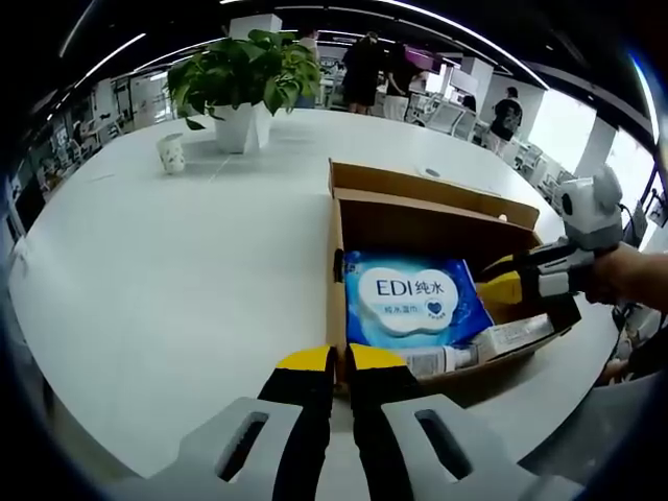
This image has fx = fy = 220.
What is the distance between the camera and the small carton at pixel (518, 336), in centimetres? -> 14.2 centimetres
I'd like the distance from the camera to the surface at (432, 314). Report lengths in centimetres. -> 19.2 centimetres
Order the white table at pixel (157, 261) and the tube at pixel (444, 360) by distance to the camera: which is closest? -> the tube
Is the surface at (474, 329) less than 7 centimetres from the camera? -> no
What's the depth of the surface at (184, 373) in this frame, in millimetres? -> 143 millimetres
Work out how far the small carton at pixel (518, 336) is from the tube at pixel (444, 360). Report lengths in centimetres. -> 8.4 centimetres
